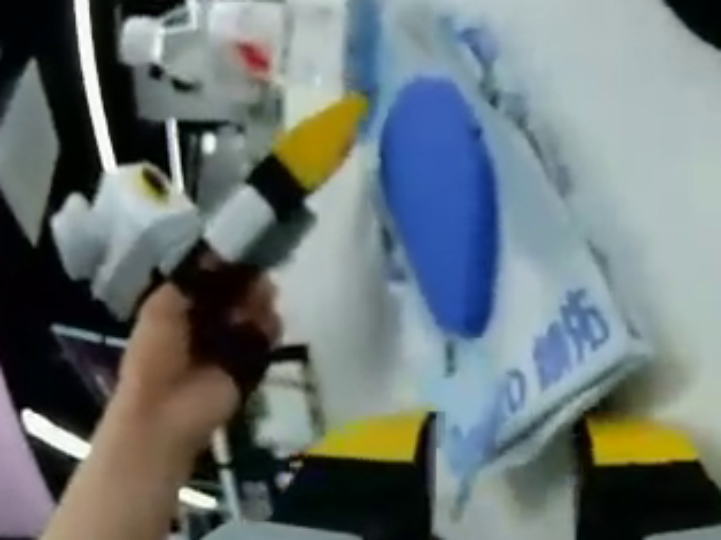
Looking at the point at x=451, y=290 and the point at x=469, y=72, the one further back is the point at x=451, y=290.
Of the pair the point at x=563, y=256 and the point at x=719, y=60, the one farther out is the point at x=563, y=256.
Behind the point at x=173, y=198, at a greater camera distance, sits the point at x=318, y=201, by 23 cm.
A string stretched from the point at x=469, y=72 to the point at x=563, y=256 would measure 7 cm.
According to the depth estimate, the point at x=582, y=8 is 10 cm from the camera.
